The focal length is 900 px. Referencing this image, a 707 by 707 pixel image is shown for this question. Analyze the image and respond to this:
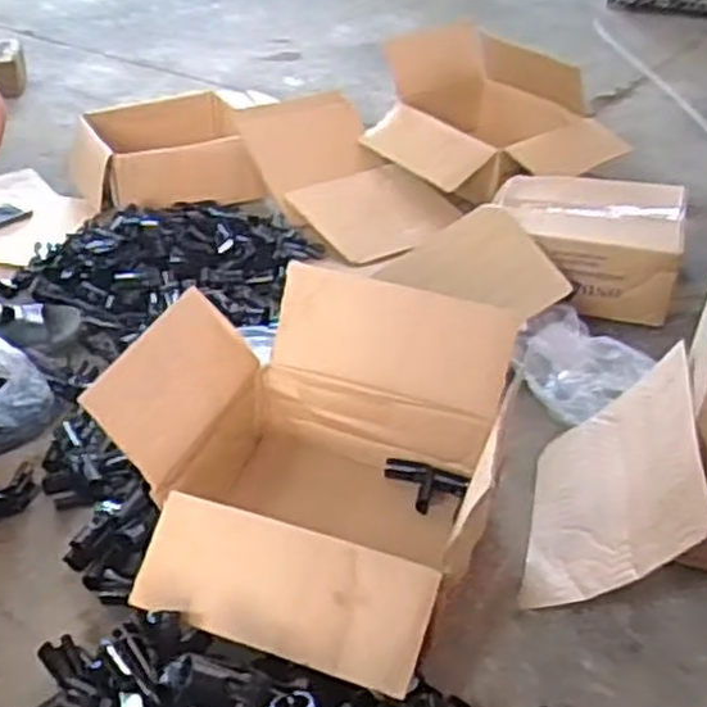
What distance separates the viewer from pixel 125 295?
62.48 inches

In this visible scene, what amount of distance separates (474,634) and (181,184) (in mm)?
1264

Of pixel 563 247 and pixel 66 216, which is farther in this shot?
pixel 66 216

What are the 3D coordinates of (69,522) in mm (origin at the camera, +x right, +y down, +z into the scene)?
(-381, 227, 1185)

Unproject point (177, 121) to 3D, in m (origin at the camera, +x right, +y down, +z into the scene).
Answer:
(-0.427, -0.562, 2.203)

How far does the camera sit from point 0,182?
2.116 metres

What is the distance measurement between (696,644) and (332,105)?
153.1cm

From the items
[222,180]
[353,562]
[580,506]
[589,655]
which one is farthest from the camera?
[222,180]

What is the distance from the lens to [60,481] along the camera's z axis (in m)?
1.202

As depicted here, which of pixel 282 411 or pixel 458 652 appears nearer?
pixel 458 652

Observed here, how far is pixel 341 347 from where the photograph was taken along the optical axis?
1222mm

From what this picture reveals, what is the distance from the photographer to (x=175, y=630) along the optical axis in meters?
0.899

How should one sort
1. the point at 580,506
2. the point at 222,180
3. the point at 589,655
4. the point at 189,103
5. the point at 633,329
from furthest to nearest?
the point at 189,103 > the point at 222,180 > the point at 633,329 > the point at 580,506 > the point at 589,655

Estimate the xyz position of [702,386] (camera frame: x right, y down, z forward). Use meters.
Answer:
(0.400, 0.039, 1.057)

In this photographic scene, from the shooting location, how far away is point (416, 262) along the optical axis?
163.8 centimetres

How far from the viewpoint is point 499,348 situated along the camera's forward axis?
1190 millimetres

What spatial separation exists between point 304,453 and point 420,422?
0.555 ft

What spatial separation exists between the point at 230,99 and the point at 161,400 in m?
1.274

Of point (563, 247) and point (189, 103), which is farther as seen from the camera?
point (189, 103)

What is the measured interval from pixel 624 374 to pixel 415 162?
84.6 centimetres

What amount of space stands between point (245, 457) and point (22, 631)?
378mm

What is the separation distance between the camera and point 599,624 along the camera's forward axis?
1.075 m

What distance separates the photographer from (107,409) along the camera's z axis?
3.343 feet
